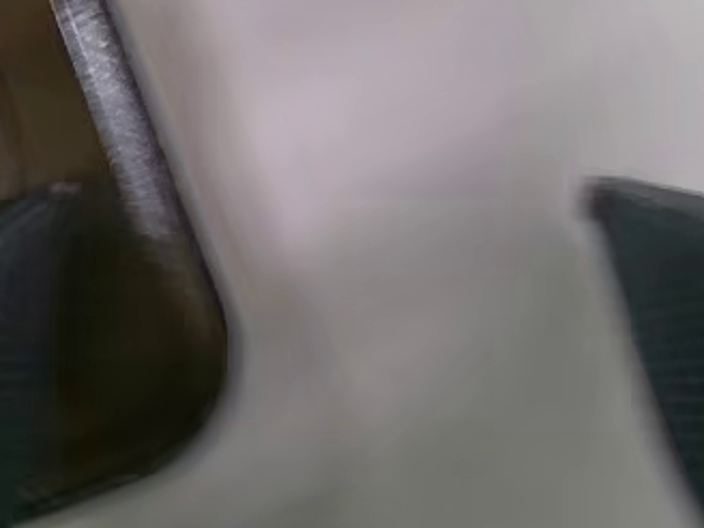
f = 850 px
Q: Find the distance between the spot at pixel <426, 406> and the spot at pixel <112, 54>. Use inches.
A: 2.3 inches
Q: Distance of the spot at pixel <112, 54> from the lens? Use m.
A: 0.104 meters
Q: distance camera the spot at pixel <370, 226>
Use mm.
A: 109 millimeters
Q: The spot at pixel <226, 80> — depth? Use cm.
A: 11.1 centimeters
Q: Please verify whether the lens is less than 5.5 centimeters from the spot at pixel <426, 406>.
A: no
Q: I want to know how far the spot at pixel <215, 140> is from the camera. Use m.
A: 0.108 meters
